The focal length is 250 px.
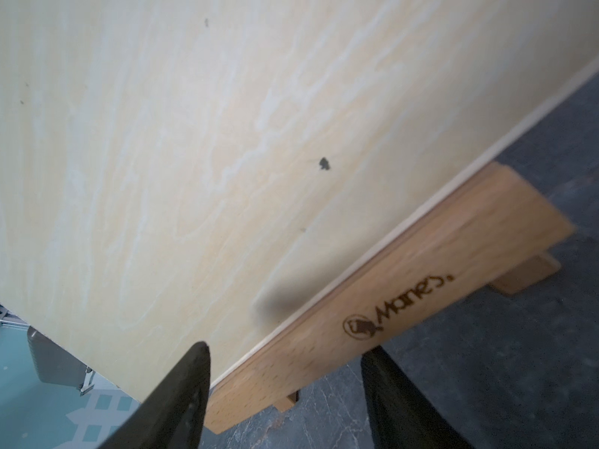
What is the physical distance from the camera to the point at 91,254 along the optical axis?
136 millimetres

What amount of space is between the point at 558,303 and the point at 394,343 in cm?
7.2

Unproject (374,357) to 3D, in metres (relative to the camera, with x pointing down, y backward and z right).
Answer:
(0.042, -0.088, 0.025)

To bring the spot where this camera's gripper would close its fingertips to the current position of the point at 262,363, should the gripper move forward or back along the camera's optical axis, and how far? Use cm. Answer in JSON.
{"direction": "forward", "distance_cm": 2.1}

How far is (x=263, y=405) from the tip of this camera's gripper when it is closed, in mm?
52

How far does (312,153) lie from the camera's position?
0.078m

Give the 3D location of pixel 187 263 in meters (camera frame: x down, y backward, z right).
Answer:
(0.017, -0.117, -0.053)

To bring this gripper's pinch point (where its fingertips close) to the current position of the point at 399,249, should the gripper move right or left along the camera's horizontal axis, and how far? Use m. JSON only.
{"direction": "right", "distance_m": 0.034}

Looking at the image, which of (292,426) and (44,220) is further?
(292,426)

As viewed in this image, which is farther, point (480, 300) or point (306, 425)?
point (306, 425)

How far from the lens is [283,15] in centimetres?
6.4

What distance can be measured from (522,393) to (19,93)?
0.744ft

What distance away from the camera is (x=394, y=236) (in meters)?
0.083

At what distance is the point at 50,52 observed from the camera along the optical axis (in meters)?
0.088

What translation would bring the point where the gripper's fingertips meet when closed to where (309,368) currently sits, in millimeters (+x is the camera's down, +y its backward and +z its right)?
(7, -9, 8)

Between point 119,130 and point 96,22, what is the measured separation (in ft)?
0.106

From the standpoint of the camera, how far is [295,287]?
0.342 ft

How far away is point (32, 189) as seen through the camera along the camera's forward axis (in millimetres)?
125

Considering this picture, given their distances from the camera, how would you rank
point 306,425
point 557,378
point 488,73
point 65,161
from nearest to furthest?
1. point 488,73
2. point 557,378
3. point 65,161
4. point 306,425

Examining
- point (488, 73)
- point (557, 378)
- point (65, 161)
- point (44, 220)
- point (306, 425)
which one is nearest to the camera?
point (488, 73)

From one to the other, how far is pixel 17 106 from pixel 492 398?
0.227 metres

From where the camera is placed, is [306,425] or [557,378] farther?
[306,425]

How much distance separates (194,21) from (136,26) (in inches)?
0.88

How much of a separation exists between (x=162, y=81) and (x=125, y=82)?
0.017 meters

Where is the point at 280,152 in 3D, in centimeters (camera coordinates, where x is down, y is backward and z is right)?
(-2.2, -8.0, -0.6)

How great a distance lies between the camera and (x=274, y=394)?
0.397 ft

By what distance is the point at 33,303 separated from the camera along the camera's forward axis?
0.609ft
